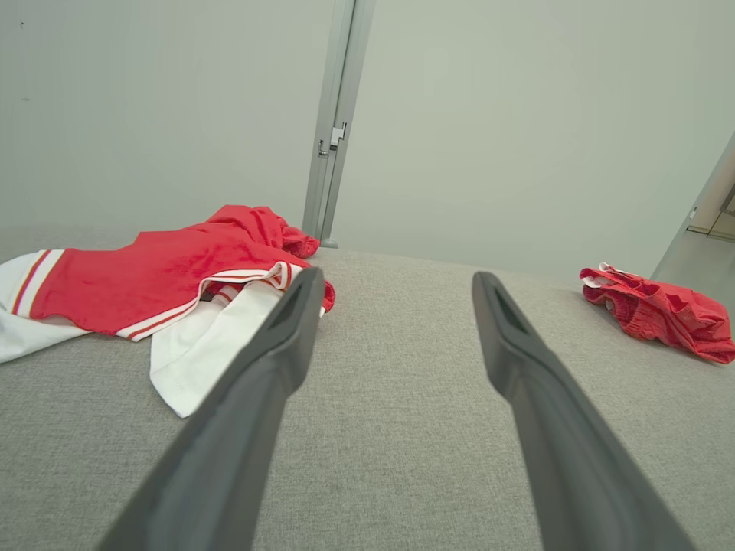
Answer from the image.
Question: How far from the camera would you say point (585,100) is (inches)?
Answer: About 29.1 in.

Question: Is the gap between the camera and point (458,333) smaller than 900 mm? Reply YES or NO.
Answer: YES.

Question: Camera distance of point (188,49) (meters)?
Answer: About 0.605 m.

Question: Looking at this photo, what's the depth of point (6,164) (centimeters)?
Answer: About 63.4 cm.

